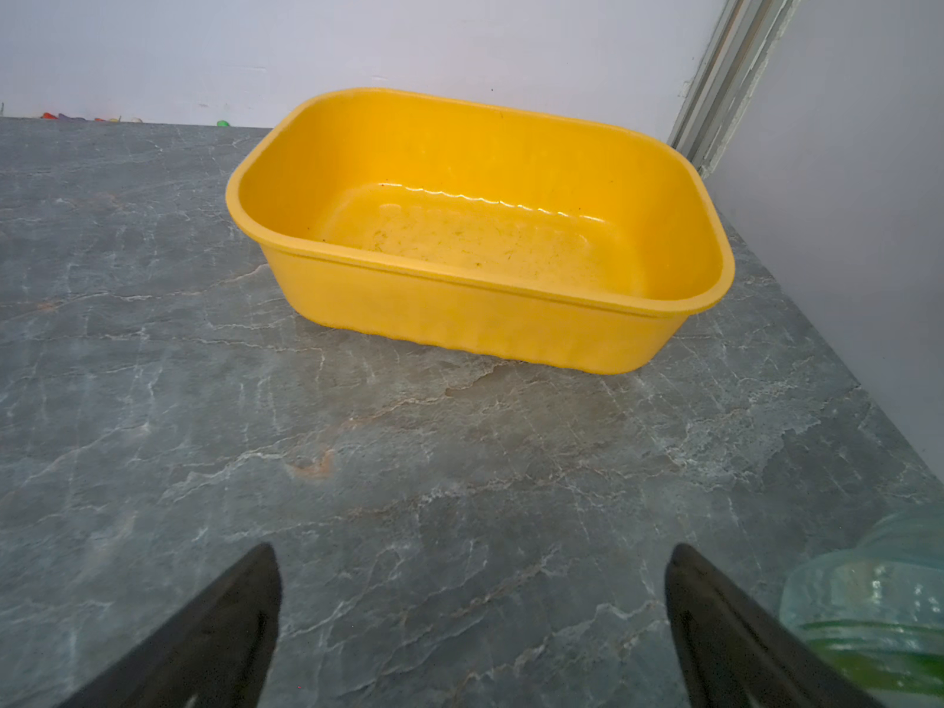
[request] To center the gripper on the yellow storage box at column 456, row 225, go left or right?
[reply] The lateral correction needed for the yellow storage box at column 456, row 225 is to the left.
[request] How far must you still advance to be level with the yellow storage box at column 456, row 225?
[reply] To be level with the yellow storage box at column 456, row 225, the gripper must still advance 234mm.
